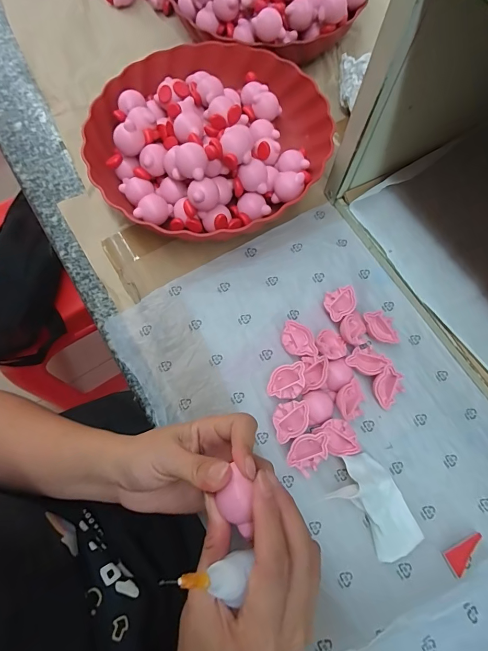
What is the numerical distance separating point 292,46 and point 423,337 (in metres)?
0.350

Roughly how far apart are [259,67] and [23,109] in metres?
0.284

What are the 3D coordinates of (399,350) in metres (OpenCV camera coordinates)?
(0.142, 0.023, 0.333)

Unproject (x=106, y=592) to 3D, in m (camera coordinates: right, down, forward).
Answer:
(-0.103, 0.199, 0.277)

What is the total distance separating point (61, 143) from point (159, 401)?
321 millimetres

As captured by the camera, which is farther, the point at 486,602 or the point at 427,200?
the point at 427,200

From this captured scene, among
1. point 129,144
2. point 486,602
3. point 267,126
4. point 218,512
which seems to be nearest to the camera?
point 218,512

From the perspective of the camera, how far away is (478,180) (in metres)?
0.372

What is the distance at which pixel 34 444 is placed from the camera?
29.0 centimetres

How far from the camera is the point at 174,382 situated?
0.322 metres

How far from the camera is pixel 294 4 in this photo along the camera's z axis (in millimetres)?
392

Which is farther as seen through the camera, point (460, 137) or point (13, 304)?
point (13, 304)

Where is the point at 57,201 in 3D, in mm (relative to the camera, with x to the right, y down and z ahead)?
(-200, -133, 387)

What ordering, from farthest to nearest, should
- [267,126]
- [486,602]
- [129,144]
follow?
1. [267,126]
2. [129,144]
3. [486,602]

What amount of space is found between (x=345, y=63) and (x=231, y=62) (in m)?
0.130

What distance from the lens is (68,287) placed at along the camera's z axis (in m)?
0.610

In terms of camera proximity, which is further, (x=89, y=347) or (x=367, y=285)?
(x=89, y=347)

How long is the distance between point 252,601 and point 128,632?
0.502ft

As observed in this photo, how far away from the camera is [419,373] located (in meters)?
0.327

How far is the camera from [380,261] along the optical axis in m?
0.365

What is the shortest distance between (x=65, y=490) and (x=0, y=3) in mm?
641

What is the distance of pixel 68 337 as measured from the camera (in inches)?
26.33

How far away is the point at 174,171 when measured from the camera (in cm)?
34.0
